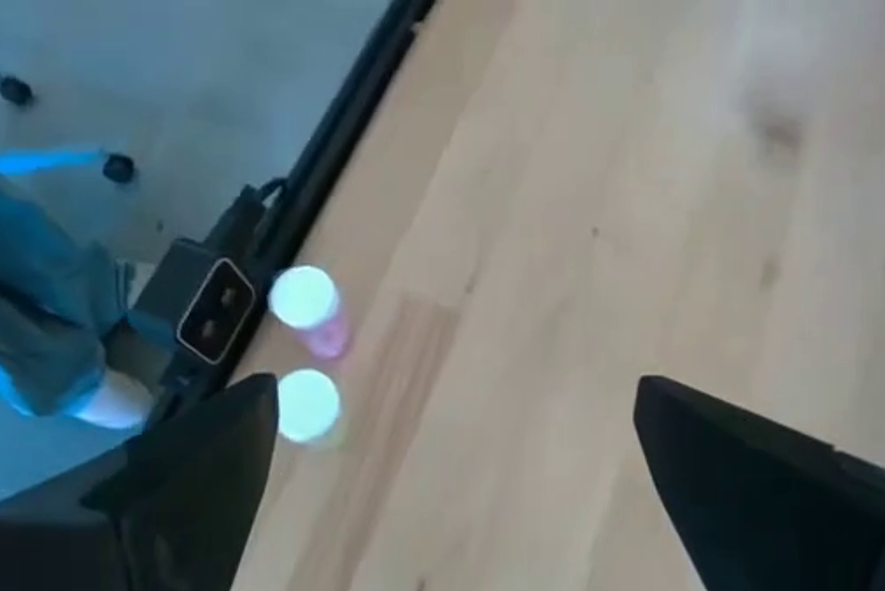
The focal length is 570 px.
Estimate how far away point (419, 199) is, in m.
0.322
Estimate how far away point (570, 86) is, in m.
0.345
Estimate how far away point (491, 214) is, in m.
0.315
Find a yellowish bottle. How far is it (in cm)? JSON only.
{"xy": [307, 407], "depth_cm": 21.7}
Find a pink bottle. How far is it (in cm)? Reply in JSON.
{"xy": [307, 300], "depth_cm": 23.3}
